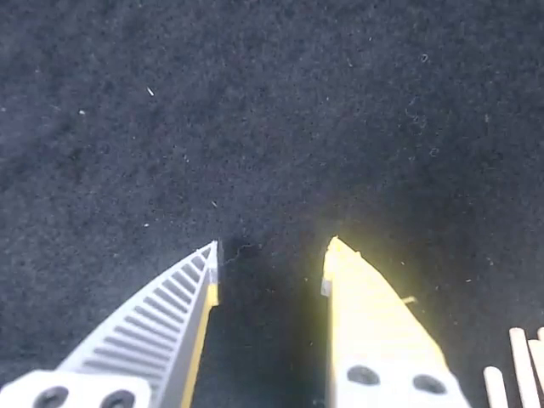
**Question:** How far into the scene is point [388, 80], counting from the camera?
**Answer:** Estimated at 138mm.

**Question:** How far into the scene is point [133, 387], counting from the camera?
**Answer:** Estimated at 69mm.

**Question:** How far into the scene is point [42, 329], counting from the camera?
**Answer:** Estimated at 133mm.

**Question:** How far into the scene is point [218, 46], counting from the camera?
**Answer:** Estimated at 132mm.

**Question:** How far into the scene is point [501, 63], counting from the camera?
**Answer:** Estimated at 141mm.

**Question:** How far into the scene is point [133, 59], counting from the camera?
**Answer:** Estimated at 130mm.

